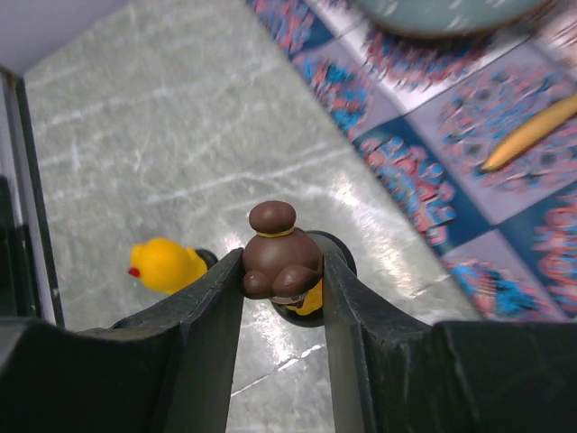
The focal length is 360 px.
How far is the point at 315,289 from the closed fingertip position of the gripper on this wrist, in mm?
20

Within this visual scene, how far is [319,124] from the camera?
1.056 feet

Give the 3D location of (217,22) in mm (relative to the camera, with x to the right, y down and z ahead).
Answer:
(-90, -224, 409)

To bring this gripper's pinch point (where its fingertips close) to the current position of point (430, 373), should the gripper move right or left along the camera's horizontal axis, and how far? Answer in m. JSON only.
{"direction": "right", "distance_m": 0.019}

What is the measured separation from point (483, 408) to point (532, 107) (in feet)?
1.011

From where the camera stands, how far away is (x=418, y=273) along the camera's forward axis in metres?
0.256

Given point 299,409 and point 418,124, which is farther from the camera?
point 418,124

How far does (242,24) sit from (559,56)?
0.305 metres

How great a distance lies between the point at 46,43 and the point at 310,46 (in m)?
0.401

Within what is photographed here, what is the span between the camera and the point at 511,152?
0.261 meters

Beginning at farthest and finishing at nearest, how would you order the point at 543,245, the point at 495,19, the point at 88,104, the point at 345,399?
1. the point at 88,104
2. the point at 495,19
3. the point at 543,245
4. the point at 345,399

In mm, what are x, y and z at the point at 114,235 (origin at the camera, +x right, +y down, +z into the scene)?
(-179, 21, 347)

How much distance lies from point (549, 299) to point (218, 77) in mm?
352

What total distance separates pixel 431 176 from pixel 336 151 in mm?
82

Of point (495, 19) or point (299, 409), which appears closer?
point (299, 409)

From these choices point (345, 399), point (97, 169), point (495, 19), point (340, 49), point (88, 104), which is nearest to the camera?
point (345, 399)

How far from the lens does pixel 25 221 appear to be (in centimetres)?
38.8

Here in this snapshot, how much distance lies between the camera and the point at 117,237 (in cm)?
34.5

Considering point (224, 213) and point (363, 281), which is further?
point (224, 213)

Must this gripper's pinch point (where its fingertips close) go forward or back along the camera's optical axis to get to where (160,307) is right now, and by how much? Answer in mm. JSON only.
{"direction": "back", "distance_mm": 61}

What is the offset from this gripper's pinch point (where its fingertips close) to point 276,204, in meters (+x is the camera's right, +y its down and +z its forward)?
(-0.002, -0.022, -0.018)

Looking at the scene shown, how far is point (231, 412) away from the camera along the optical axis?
0.854ft

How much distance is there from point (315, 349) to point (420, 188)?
14.2 cm

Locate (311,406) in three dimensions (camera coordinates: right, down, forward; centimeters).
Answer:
(1.1, 13.4, 24.6)

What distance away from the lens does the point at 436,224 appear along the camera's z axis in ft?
0.822

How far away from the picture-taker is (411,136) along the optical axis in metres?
0.285

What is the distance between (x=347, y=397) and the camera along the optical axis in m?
0.070
